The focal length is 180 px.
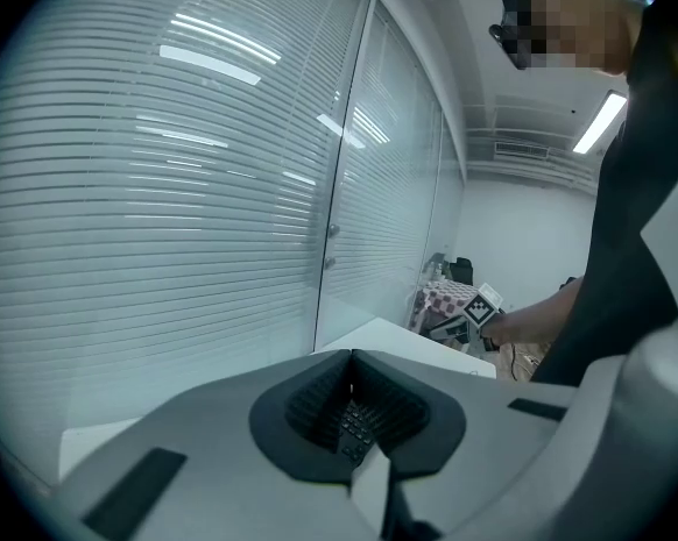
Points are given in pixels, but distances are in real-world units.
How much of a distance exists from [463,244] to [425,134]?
324.8cm

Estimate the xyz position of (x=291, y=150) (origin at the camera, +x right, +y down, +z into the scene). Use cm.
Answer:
(-12.6, -30.9, 39.5)

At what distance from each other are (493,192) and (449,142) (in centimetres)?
260.1

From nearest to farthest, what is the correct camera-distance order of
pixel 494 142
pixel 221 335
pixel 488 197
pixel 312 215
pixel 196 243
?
pixel 196 243
pixel 221 335
pixel 312 215
pixel 494 142
pixel 488 197

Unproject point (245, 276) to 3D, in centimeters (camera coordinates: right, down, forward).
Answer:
(-22.8, 1.5, 40.4)

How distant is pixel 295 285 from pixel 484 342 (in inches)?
20.75

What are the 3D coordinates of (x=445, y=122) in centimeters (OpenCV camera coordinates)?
(111.9, -159.8, 133.9)

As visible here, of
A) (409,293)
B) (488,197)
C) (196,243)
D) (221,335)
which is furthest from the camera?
(488,197)

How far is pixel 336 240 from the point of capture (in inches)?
23.46

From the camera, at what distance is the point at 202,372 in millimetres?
355

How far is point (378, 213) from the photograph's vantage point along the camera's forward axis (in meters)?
0.755

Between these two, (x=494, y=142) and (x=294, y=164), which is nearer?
(x=294, y=164)

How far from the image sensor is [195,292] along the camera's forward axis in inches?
12.72

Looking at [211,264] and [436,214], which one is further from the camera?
[436,214]

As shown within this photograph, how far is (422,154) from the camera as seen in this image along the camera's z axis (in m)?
1.007

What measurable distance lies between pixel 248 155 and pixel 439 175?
1.745m

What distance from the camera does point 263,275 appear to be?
44.1 centimetres

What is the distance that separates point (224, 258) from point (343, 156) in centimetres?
46.3

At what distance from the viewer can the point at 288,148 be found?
386 mm

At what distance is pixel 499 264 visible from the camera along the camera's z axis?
9.815 feet

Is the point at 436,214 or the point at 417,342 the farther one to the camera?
the point at 436,214

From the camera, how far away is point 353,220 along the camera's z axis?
63.7cm

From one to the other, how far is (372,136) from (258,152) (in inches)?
18.99
